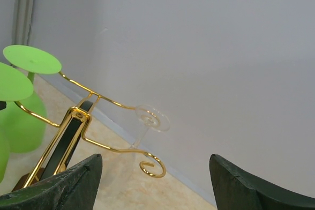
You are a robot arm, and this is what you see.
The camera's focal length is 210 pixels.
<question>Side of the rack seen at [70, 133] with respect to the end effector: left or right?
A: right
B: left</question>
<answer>B</answer>
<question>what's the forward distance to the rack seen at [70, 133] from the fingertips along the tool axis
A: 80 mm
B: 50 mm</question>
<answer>B</answer>
